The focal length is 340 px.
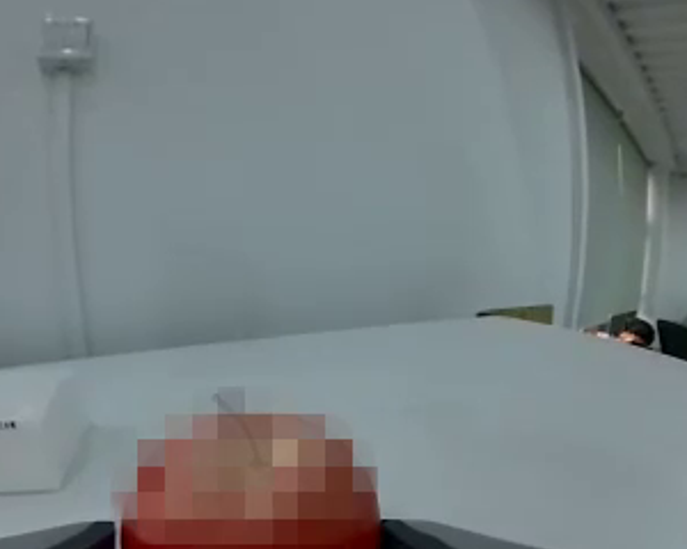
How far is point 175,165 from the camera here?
519 millimetres

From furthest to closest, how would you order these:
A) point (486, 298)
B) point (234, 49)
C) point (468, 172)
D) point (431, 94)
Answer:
point (486, 298), point (468, 172), point (431, 94), point (234, 49)

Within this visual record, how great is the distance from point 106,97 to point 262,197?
12.07 inches

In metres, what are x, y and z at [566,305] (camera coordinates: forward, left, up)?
(1.600, -1.059, -0.102)

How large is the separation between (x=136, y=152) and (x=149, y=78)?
128 mm

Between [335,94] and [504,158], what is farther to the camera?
[504,158]

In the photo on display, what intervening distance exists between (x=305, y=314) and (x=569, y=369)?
453 millimetres

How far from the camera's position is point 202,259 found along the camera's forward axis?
0.551 metres

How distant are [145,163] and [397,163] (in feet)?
1.765

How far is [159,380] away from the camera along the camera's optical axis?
1.040 ft

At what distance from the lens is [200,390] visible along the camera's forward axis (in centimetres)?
30.4

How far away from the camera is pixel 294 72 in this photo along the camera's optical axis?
0.647 meters

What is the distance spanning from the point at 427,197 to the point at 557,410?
64.7 centimetres

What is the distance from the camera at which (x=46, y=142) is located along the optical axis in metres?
0.394

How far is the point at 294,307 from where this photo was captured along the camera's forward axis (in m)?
0.665

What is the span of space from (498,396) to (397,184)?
0.574m

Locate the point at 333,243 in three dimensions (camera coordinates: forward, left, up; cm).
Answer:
(71.4, 2.0, 6.2)

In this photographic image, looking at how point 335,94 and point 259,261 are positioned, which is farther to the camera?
point 335,94

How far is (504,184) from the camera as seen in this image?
1130 millimetres

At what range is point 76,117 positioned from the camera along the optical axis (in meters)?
0.420

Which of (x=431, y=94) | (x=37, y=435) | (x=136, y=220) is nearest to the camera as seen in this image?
(x=37, y=435)

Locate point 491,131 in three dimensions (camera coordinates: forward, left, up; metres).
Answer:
(1.069, -0.453, 0.438)

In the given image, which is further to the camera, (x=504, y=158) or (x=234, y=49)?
(x=504, y=158)
